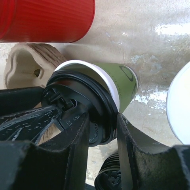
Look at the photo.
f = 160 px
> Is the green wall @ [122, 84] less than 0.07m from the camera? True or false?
False
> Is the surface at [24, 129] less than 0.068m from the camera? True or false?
False
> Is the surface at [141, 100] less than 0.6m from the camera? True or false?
True
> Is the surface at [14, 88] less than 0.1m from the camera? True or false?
False
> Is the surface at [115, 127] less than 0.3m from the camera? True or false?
True
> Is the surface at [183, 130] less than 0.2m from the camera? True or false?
True
